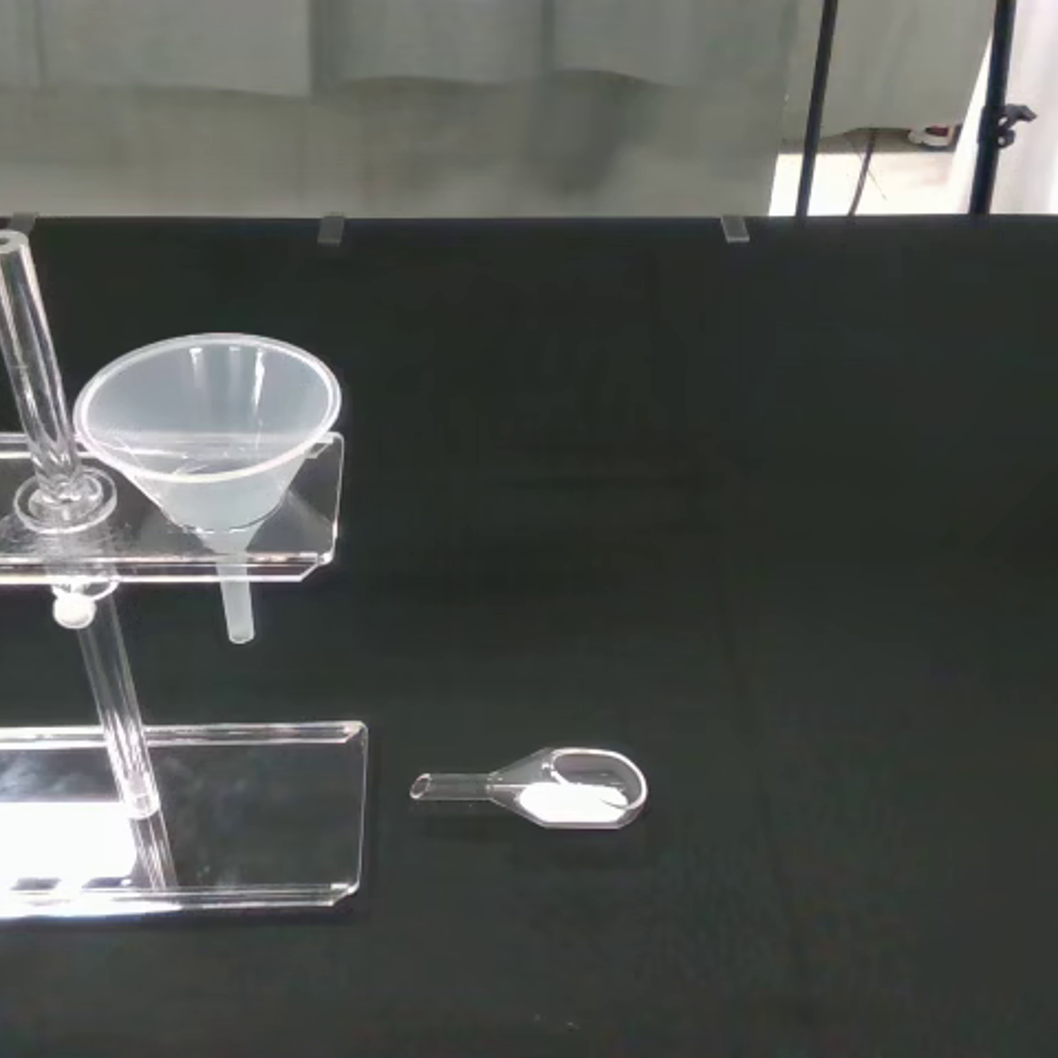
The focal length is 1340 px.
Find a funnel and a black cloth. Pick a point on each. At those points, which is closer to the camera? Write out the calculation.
Funnel: at (212, 419), depth ≈ 50.5 cm
Black cloth: at (810, 519), depth ≈ 78.0 cm
Comparison: 50.5 < 78.0
Closer: funnel
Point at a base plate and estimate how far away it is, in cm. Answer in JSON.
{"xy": [1, 821], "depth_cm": 60.2}
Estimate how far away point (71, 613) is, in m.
0.489
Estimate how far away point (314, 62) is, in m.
1.259
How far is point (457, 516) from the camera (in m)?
0.775
